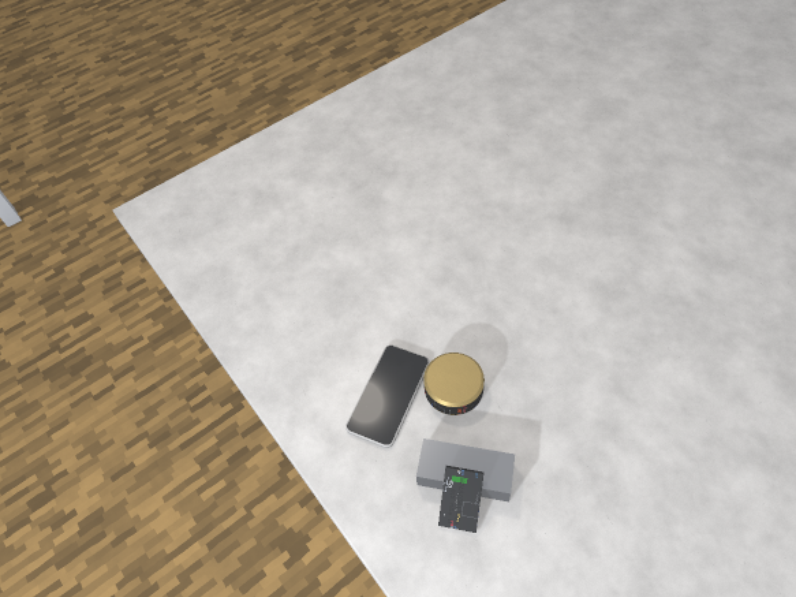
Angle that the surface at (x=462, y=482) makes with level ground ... 38 degrees
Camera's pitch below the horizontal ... 56 degrees
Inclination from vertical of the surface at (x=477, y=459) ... 90 degrees
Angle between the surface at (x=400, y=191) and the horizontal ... 0 degrees
